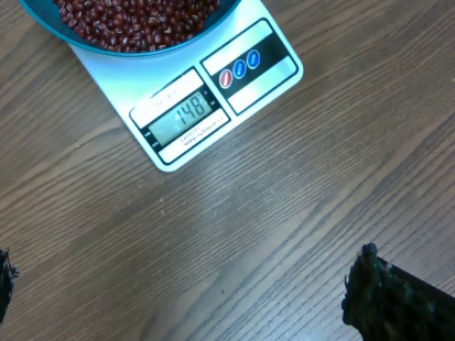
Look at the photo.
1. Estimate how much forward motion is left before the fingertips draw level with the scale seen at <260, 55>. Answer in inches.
The approach-axis offset between the TCP and the scale seen at <260, 55> is 9.3in.
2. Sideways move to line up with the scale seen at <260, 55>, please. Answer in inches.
The off-center distance of the scale seen at <260, 55> from the gripper centerline is 2.5in right.
